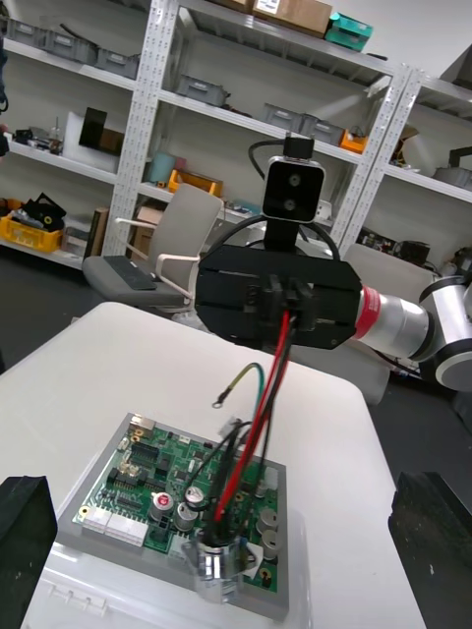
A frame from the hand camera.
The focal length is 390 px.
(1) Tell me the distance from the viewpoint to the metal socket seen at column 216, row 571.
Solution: Roughly 28.4 centimeters
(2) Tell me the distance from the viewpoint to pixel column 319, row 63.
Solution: Roughly 241.3 centimeters
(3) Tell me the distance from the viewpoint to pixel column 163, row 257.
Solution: Roughly 179.8 centimeters
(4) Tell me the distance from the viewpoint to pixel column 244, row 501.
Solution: Roughly 37.7 centimeters
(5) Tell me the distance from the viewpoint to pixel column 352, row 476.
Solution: Roughly 69.2 centimeters
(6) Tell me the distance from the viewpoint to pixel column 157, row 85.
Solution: Roughly 236.1 centimeters
